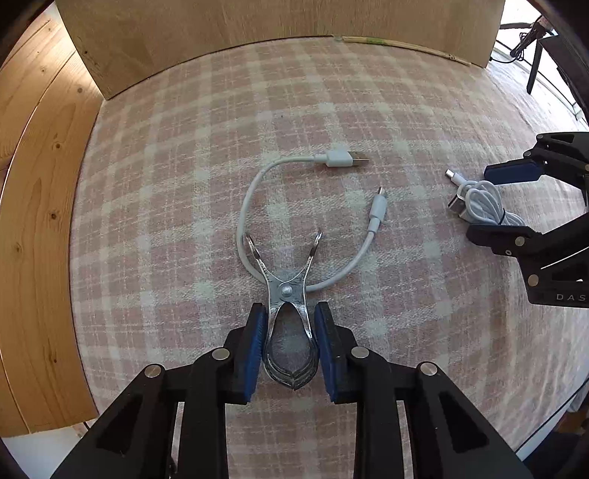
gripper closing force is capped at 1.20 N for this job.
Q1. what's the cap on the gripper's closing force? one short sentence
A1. the closing force is capped at 1.20 N.

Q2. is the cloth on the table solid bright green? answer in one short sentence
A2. no, it's a pale pinkish-beige check.

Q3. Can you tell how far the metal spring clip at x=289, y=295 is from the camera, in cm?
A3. around 14.5 cm

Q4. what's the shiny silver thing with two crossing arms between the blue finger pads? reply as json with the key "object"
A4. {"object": "metal spring clip"}

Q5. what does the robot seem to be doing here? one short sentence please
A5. it seems to be handling white cables, with a metal clip held in the near gripper.

